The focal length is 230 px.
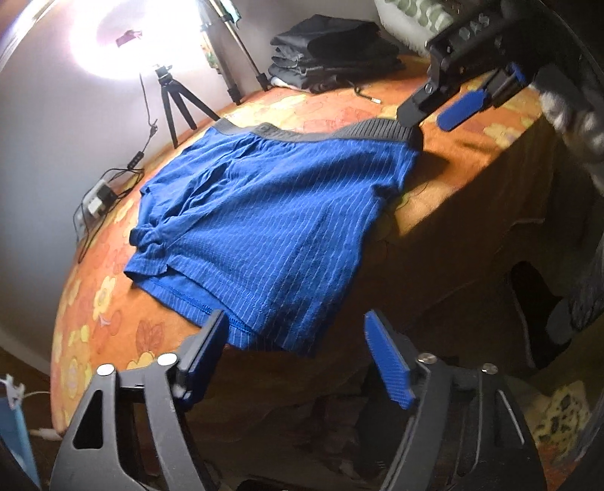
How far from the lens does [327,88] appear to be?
1.117ft

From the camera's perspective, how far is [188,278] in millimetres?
168

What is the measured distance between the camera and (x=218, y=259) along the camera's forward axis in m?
0.16

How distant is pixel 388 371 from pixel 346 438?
1.184 ft

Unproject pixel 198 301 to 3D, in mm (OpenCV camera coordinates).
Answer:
(-70, 35, 151)

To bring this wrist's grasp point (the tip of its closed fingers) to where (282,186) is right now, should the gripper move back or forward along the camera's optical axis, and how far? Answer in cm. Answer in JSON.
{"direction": "forward", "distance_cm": 4.4}

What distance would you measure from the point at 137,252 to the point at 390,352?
0.25 metres

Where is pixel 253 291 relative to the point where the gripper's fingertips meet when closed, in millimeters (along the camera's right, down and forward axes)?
(-26, -11, 4)

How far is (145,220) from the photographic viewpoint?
242 millimetres

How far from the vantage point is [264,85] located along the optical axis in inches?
19.07

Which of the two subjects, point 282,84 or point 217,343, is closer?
point 217,343

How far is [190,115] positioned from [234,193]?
448mm

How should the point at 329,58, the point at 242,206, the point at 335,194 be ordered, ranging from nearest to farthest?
1. the point at 335,194
2. the point at 242,206
3. the point at 329,58

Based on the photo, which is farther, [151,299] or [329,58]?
[329,58]

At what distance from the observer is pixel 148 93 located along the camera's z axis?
1.348 ft

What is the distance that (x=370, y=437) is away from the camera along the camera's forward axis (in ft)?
0.94

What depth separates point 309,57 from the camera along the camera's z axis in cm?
29.5

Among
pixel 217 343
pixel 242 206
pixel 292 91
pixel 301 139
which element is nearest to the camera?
pixel 217 343

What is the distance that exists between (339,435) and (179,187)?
468 millimetres

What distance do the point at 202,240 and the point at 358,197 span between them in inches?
4.81

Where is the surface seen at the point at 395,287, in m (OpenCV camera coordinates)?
(0.062, 0.023, 0.138)

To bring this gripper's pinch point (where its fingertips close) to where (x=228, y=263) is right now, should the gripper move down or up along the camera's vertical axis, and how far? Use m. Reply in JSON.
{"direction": "up", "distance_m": 0.027}

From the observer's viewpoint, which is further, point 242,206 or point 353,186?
point 242,206

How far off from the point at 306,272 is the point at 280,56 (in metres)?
0.53

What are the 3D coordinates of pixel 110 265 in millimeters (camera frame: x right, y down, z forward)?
(-270, 20, 256)

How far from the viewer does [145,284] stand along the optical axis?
18.8 cm

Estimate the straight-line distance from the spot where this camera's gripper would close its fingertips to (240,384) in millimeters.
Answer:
64
